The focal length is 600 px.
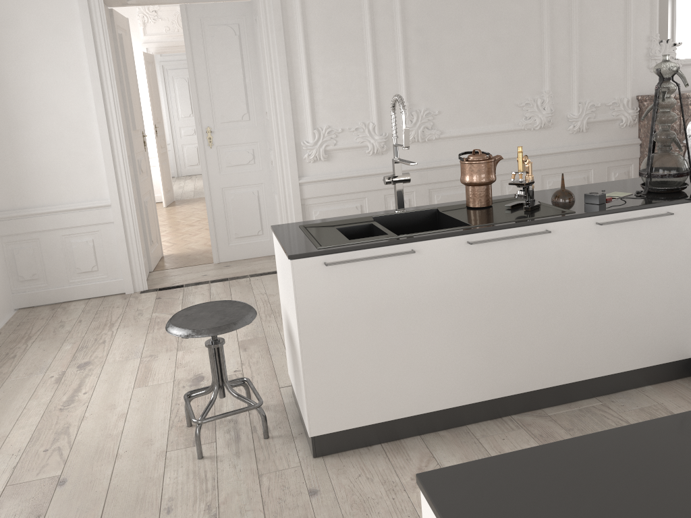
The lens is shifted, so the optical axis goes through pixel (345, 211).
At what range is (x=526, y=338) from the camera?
8.66 feet

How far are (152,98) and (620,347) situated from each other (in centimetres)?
816

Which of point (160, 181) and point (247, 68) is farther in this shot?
point (160, 181)

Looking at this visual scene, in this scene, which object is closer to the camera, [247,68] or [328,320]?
[328,320]

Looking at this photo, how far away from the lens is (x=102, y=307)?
4.73 m

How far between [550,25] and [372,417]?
440 cm

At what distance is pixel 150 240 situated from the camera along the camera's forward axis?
576 centimetres

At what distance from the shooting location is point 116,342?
3986 mm

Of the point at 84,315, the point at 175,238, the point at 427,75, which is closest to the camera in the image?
the point at 84,315

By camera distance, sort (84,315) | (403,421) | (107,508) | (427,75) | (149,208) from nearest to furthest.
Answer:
(107,508), (403,421), (84,315), (427,75), (149,208)

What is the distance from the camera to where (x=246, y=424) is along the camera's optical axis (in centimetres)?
281

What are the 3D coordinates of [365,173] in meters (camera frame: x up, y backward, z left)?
(0.34, -5.35, -0.18)

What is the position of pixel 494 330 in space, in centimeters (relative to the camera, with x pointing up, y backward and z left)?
(-52, -260, -65)

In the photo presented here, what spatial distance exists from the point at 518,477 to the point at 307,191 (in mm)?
4447

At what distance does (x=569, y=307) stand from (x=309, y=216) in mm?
3008

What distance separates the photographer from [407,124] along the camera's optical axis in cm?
537

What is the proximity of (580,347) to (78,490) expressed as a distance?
7.33 feet

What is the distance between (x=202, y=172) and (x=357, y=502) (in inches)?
156

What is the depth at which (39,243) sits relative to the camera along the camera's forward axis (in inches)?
191

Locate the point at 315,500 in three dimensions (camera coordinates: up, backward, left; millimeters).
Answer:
(-1086, -2236, 113)

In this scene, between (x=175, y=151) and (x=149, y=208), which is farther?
(x=175, y=151)

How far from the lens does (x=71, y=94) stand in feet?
15.5

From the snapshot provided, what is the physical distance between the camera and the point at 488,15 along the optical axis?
17.8 ft
